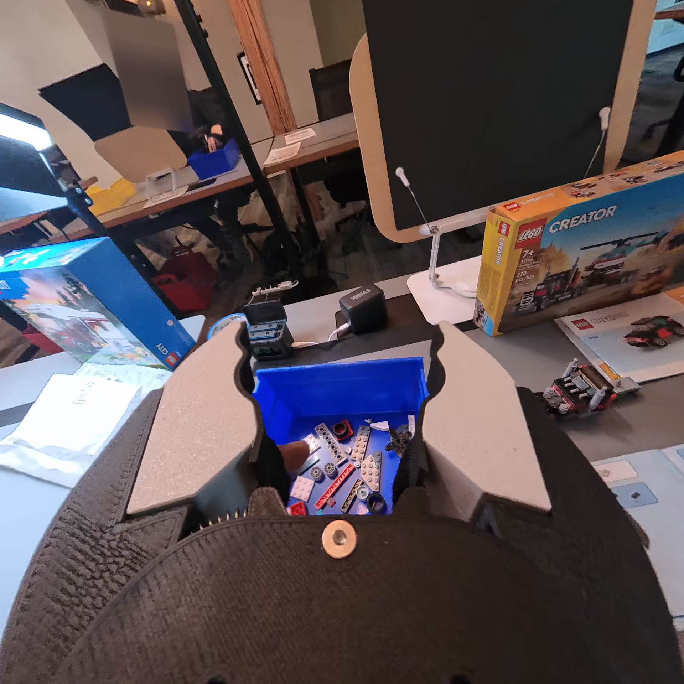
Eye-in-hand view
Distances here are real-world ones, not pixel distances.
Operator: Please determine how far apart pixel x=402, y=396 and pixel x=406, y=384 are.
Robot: ~2.3 cm
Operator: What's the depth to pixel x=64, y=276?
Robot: ~39.1 cm
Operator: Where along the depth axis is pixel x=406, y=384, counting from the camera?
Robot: ~35.8 cm
